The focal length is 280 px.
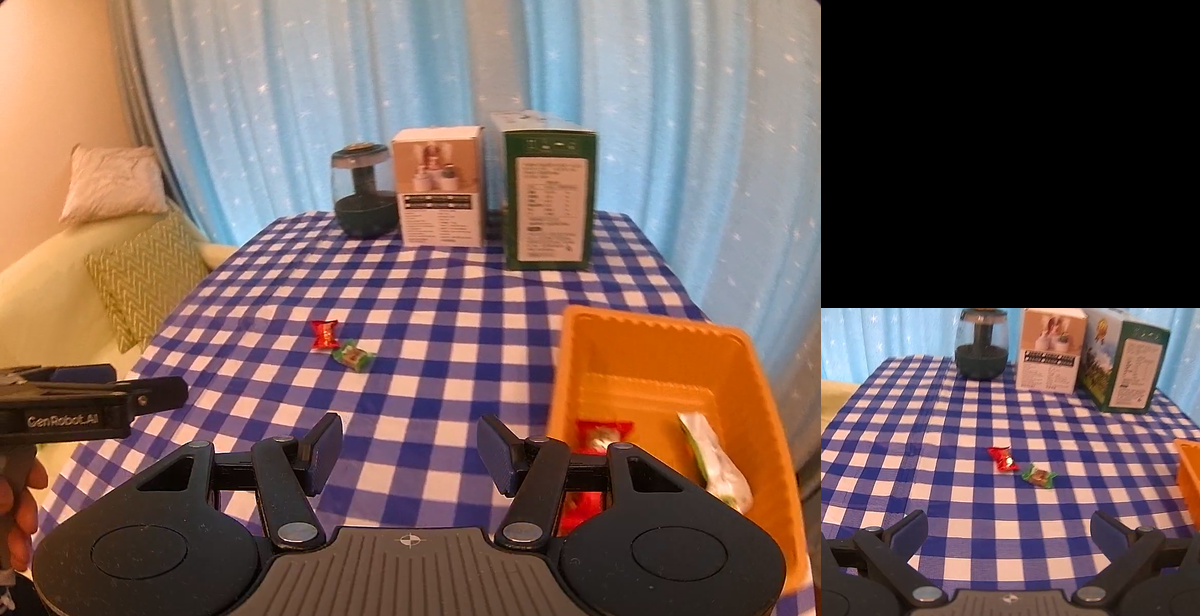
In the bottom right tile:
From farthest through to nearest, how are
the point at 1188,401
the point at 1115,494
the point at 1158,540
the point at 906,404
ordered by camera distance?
1. the point at 1188,401
2. the point at 906,404
3. the point at 1115,494
4. the point at 1158,540

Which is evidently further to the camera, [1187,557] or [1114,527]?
[1114,527]

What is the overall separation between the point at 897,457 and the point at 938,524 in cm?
14.2

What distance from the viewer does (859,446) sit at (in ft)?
1.327

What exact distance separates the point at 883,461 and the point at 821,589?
367 mm

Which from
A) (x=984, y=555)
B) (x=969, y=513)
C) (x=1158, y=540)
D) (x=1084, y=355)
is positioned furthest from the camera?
(x=1084, y=355)

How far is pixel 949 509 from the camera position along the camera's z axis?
1.123 feet

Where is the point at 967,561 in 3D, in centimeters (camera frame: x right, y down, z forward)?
(-4.6, 10.8, 29.0)

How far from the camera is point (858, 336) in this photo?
0.919 m

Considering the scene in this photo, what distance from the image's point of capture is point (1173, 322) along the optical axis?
28.91 inches

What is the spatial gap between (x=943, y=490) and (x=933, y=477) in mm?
31

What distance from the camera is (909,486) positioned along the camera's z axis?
0.359 metres

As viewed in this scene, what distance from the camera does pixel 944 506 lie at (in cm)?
34.2

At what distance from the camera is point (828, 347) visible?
95.9 centimetres

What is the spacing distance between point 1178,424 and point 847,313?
1198 mm

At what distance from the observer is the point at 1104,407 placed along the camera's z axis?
55.9cm

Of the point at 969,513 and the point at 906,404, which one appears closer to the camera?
the point at 969,513

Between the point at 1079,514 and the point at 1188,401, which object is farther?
the point at 1188,401

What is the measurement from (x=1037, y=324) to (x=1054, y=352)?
0.234ft

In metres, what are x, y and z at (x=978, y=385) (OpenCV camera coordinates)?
(-0.073, -0.173, 0.609)

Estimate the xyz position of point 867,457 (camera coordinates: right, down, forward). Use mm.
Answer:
(-219, -6, 390)

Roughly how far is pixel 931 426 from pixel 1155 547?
0.432 m

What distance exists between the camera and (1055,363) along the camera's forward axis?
0.574m
